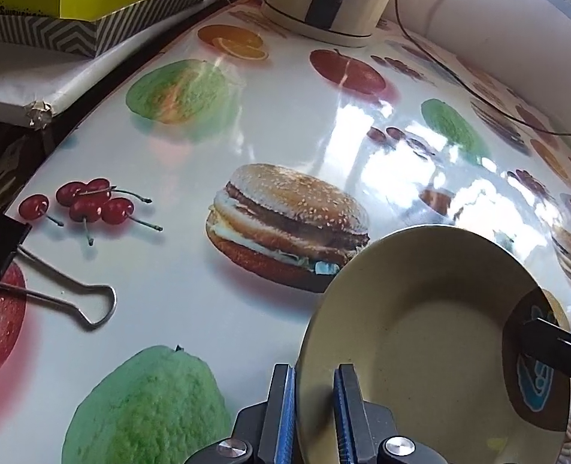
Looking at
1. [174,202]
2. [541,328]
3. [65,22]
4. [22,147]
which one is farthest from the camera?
[22,147]

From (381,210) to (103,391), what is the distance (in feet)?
0.64

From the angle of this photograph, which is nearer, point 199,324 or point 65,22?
point 199,324

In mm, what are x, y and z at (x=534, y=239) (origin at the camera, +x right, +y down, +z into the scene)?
(226, 0, 281)

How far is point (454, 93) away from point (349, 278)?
39.6 cm

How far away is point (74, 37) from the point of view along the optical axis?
24.9 centimetres

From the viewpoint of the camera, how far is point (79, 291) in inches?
5.98

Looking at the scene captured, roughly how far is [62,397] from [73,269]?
0.203 ft

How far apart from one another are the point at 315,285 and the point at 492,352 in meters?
0.10

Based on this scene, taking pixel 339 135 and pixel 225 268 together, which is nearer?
pixel 225 268

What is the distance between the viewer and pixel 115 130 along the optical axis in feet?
0.71

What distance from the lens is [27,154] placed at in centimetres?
44.1

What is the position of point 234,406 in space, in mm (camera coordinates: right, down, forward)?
(-23, 73, 142)

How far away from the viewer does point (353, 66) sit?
14.14 inches

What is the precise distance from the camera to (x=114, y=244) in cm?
17.1

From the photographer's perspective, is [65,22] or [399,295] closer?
[399,295]

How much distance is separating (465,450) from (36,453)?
0.608 feet

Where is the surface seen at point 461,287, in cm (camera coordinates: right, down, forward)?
(8.2, 2.4, 15.6)

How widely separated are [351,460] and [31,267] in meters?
0.17

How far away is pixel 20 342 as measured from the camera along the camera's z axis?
0.13m

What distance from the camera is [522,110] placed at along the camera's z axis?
1.681 feet

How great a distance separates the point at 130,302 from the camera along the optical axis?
0.514 feet

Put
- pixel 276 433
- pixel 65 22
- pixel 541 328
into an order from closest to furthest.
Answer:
1. pixel 276 433
2. pixel 541 328
3. pixel 65 22
